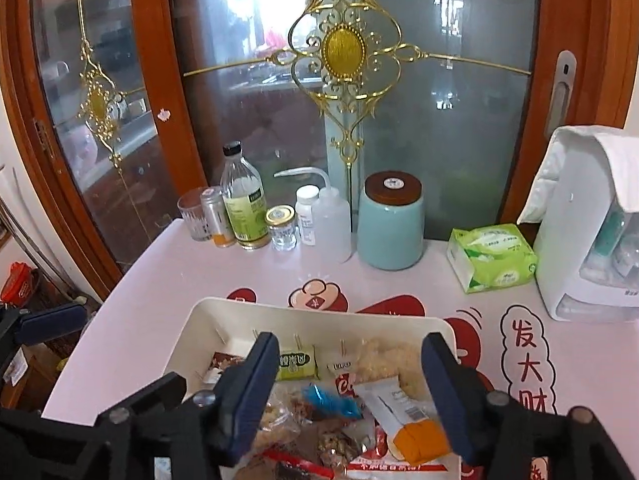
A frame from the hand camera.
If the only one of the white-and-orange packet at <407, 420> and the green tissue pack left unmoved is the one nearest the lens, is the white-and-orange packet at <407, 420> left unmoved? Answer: yes
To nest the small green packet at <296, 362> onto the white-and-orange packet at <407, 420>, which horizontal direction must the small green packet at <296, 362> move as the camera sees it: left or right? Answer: right
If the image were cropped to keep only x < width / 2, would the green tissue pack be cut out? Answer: yes
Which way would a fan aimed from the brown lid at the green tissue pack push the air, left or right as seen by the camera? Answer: right
